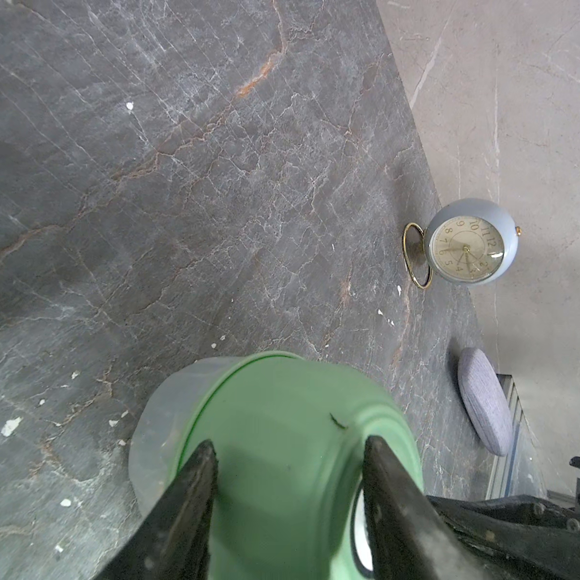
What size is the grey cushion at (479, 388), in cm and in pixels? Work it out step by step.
Physical span ≈ 15.5 cm
Opposite edges: (463, 349), (507, 454)
Span in the image = √((507 − 463)² + (454 − 349)²) = 114 px
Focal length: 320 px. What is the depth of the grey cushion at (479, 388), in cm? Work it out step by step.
Depth = focal length × physical span ÷ span in the image = 320 × 15.5 ÷ 114 = 43.5 cm
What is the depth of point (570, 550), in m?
0.122
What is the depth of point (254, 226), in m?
0.222
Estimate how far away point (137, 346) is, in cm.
16.2
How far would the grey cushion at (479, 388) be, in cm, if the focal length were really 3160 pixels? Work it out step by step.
Depth = focal length × physical span ÷ span in the image = 3160 × 15.5 ÷ 114 = 429.6 cm
